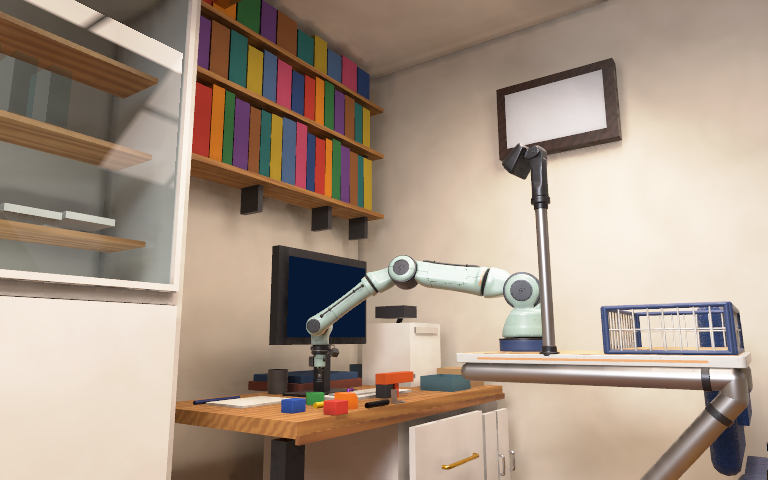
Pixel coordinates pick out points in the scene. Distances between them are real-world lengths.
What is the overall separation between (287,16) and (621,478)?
271.6 centimetres

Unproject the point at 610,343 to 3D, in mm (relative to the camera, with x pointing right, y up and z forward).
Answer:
(587, -268, 1406)

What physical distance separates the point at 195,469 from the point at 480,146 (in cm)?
215.1

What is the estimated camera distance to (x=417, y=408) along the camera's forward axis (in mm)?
2008

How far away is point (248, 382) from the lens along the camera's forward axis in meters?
2.480

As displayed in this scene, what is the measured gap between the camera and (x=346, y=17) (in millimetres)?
2893

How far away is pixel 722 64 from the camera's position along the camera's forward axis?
2.416 m

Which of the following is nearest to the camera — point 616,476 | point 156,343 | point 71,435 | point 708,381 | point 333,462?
point 708,381

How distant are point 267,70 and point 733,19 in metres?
2.131

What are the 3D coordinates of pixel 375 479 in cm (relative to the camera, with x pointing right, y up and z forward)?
(-3.1, -86.7, 196.4)

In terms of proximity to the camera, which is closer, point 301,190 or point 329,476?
point 329,476

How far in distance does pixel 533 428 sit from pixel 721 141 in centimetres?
157.1

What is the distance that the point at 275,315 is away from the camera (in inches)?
83.03

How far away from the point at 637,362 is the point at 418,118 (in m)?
2.325

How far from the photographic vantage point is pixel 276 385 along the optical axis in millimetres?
2267

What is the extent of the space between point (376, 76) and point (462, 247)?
1319mm

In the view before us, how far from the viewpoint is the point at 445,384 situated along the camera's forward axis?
93.13 inches

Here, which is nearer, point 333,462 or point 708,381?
point 708,381

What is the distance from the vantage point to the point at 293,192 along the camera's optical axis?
2687 mm

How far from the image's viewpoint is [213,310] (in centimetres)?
248.6

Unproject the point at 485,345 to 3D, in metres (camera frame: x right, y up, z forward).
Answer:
(0.535, -0.556, 2.859)

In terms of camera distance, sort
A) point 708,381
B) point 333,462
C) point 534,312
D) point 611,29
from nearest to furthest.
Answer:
point 708,381 → point 534,312 → point 333,462 → point 611,29
